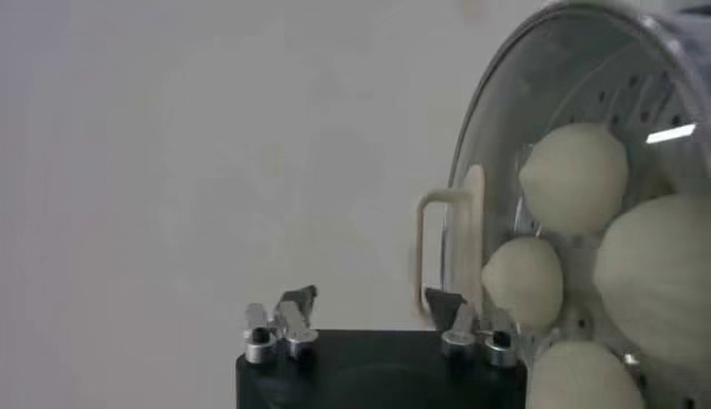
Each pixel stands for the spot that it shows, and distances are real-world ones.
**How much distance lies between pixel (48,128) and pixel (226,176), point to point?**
I get 10.7 inches.

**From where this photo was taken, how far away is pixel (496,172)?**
About 13.8 inches.

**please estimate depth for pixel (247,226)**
I'd say 21.8 inches.

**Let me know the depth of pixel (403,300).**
Around 22.2 inches.

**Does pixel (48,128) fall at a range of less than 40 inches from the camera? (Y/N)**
Y.

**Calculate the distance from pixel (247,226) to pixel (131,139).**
Just about 8.4 inches.

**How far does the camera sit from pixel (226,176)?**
I'd say 21.5 inches.

